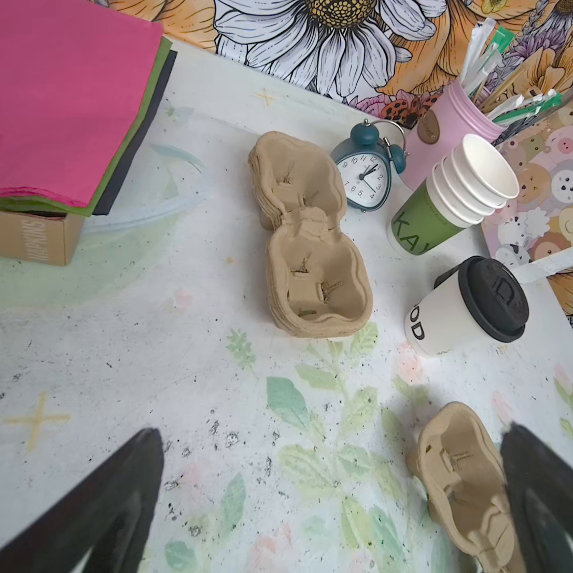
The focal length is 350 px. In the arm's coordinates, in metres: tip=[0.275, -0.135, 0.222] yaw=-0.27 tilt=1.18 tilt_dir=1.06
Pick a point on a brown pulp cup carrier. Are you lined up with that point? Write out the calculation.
Brown pulp cup carrier: pixel (321, 299)
Going straight down, the gripper lands at: (173, 503)
Offset right in the image ≈ 0.097 m
Offset up in the image ≈ 0.164 m
Image right, in the arm's axes = (cos(yaw), sin(yaw)) = (cos(-0.27), sin(-0.27)) = (0.964, -0.267)
Image up, in the arm's axes = (-sin(yaw), cos(yaw)) = (0.267, 0.964)
Move = offset right × image right + offset up × image up = 0.097 × (0.964, -0.267) + 0.164 × (0.267, 0.964) = (0.137, 0.132) m
Goal = tip + move = (0.275, -0.135) + (0.137, 0.132) = (0.412, -0.003) m
Distance to move = √(0.137² + 0.132²) = 0.190 m
Lined up (within 0.02 m)? 0.190 ≥ 0.02, so no
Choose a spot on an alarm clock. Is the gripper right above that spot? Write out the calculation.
Alarm clock: pixel (362, 156)
Going straight down, the gripper lands at: (173, 503)
Offset right in the image ≈ 0.125 m
Offset up in the image ≈ 0.338 m
Image right, in the arm's axes = (cos(yaw), sin(yaw)) = (cos(-0.27), sin(-0.27)) = (0.964, -0.267)
Image up, in the arm's axes = (-sin(yaw), cos(yaw)) = (0.267, 0.964)
Move = offset right × image right + offset up × image up = 0.125 × (0.964, -0.267) + 0.338 × (0.267, 0.964) = (0.211, 0.292) m
Goal = tip + move = (0.275, -0.135) + (0.211, 0.292) = (0.486, 0.157) m
Distance to move = √(0.211² + 0.292²) = 0.360 m
Lined up (within 0.02 m)? 0.360 ≥ 0.02, so no
